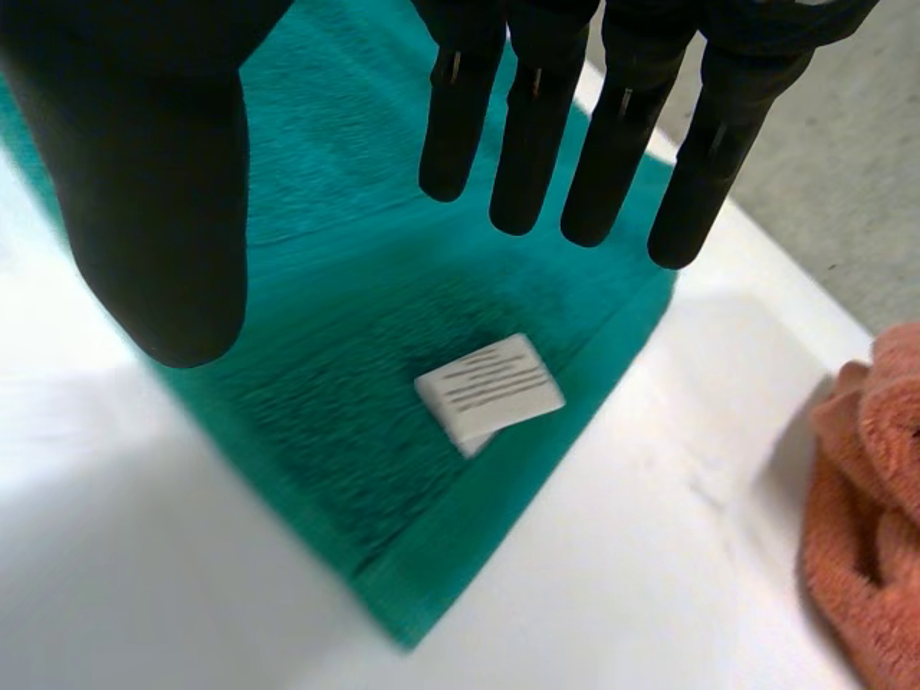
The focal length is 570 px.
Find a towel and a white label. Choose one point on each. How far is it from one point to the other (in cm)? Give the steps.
Towel: pixel (374, 331), depth ≈ 16.2 cm
White label: pixel (490, 388), depth ≈ 16.9 cm
Difference in the image plane ≈ 3.8 cm
Depth difference = 16.9 − 16.2 = 0.7 cm
Straight-line distance = √(difference in the image plane² + depth difference²) = √(3.8² + 0.7²) = 3.9 cm
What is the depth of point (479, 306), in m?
0.193
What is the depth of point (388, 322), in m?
0.167
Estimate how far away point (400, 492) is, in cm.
13.5
